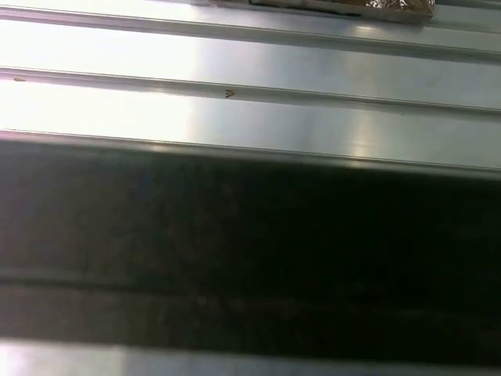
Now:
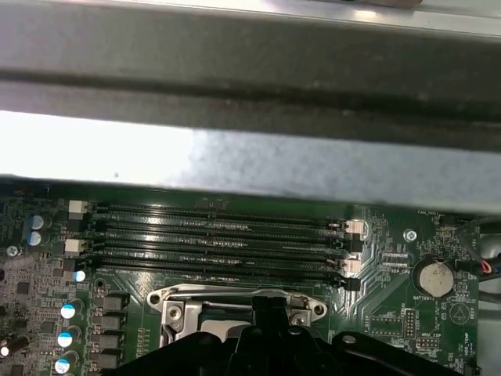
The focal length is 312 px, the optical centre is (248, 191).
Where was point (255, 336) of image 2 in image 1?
out of view
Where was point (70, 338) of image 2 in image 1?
out of view
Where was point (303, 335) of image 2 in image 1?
out of view
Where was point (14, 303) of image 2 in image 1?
out of view
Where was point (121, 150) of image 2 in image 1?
out of view
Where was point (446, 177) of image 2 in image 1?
out of view
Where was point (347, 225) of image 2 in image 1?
hidden
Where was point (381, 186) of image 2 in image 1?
out of view
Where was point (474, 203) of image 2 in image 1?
out of view
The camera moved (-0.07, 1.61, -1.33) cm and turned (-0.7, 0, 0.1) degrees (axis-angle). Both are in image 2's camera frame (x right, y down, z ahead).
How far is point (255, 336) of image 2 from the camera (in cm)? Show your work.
Match in image 1: out of view, so can't triangulate
Estimated depth: about 10.9 cm
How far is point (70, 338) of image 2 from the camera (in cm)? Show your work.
Match in image 1: out of view, so can't triangulate
Estimated depth: about 16.5 cm
